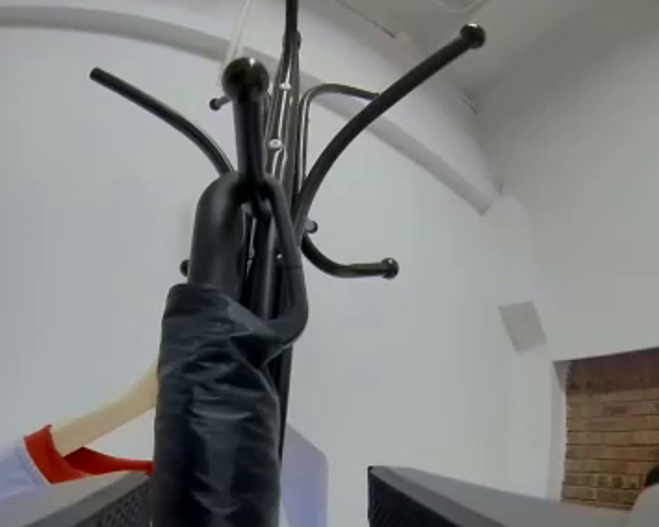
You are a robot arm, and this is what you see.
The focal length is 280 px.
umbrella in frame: Yes
